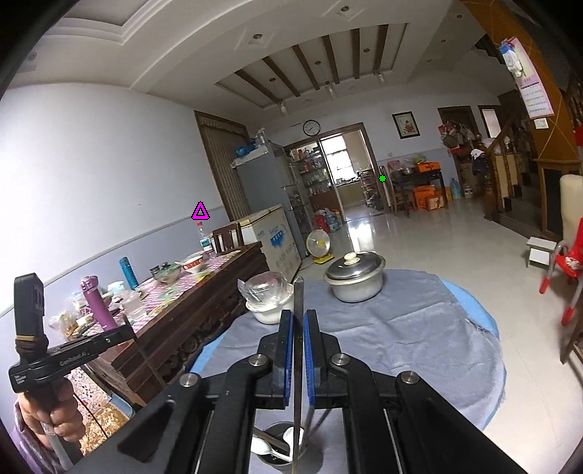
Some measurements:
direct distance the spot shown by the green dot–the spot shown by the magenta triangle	3.707 m
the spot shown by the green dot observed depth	4.301 m
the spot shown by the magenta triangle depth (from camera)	2.294 m
